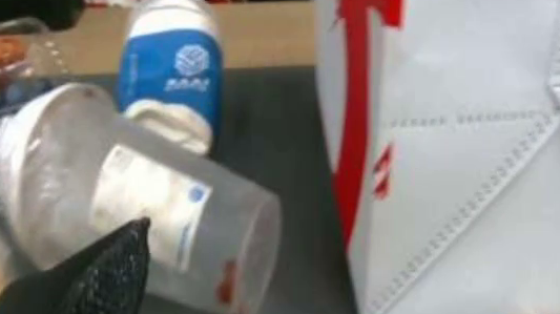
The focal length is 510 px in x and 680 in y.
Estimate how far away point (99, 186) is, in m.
0.275
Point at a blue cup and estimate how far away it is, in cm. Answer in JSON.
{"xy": [171, 69], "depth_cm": 44.2}
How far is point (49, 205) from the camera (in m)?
0.281
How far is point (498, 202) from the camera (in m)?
0.255
